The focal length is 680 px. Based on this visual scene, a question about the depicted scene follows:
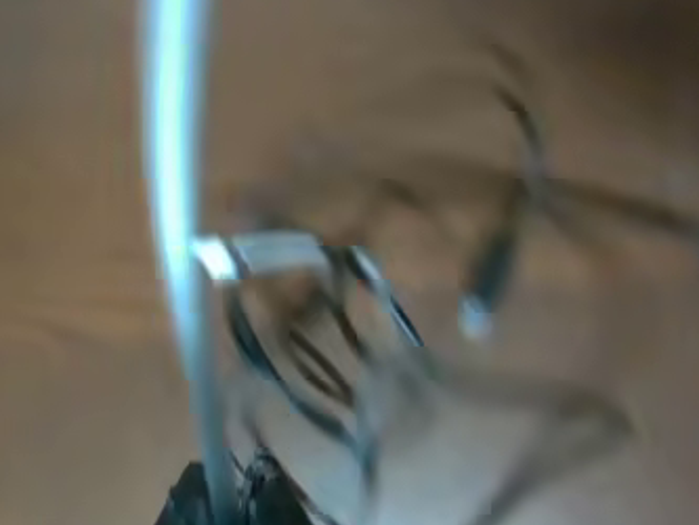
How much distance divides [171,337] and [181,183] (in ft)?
0.275

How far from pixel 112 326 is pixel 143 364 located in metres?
0.029

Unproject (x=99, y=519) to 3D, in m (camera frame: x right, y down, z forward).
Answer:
(-0.137, 0.143, 0.353)

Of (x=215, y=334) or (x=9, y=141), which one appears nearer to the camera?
(x=215, y=334)

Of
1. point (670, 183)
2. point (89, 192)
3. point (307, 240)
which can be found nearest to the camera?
point (670, 183)

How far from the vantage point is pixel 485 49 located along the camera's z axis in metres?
0.339

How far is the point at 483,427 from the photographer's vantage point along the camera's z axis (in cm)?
32.2

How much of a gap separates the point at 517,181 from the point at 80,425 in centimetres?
26.0

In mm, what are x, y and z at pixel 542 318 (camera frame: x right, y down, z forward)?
(83, 25, 322)

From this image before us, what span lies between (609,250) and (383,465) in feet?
0.454

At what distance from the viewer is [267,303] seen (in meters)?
0.347

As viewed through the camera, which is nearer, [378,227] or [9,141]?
[378,227]

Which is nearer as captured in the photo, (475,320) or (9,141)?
(475,320)

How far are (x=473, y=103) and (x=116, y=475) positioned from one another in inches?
10.43

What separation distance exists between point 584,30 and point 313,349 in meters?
0.190

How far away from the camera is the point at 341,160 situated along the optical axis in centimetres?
34.7

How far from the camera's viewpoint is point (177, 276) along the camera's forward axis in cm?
35.9

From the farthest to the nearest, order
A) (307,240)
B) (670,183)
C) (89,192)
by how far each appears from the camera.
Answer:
1. (89,192)
2. (307,240)
3. (670,183)

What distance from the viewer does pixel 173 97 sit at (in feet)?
1.214

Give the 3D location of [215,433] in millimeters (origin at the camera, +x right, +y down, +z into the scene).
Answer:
(-69, 89, 345)

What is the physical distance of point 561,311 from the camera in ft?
1.053

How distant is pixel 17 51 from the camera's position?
15.55 inches

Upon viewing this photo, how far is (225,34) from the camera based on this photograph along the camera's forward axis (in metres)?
0.368
